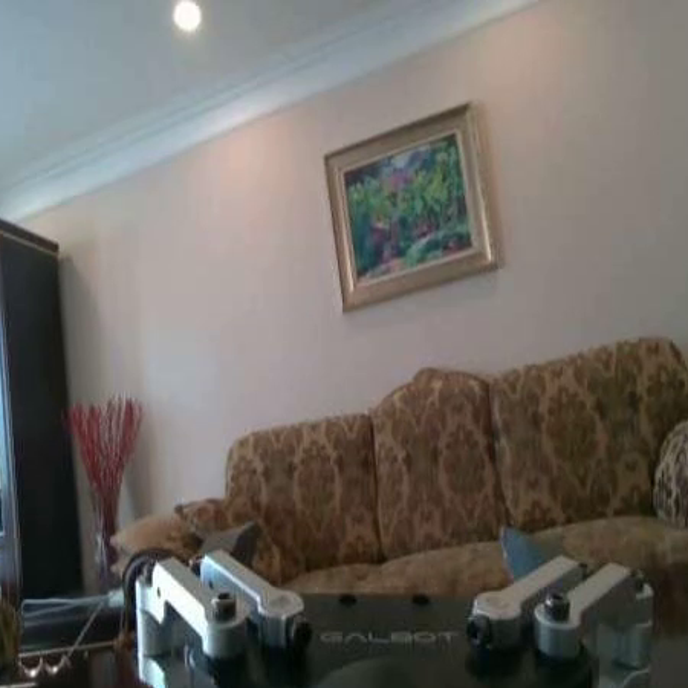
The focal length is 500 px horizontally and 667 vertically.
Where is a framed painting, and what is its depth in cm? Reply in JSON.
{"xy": [408, 191], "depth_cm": 258.5}
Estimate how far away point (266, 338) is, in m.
2.75
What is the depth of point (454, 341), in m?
2.48
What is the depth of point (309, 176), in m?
2.75
